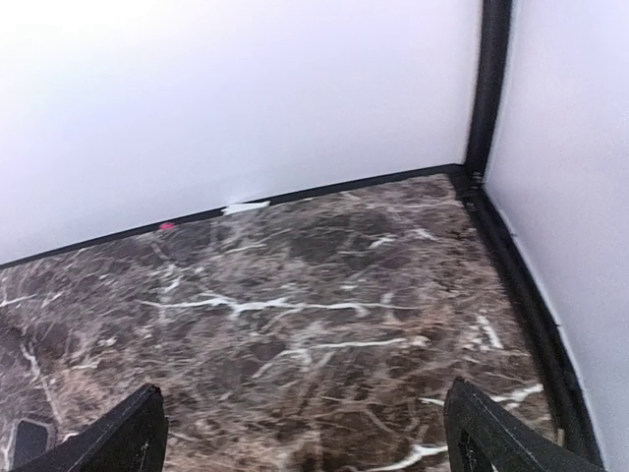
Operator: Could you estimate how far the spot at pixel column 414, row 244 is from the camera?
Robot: ~365 mm
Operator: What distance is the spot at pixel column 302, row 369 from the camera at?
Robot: ~299 mm
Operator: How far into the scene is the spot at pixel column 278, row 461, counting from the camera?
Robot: ~246 mm
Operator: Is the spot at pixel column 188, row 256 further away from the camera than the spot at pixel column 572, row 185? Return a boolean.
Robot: true
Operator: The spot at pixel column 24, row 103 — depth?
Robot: ~308 mm
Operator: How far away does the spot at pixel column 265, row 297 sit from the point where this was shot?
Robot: ~356 mm
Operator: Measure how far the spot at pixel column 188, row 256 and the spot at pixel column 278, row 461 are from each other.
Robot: ~270 mm
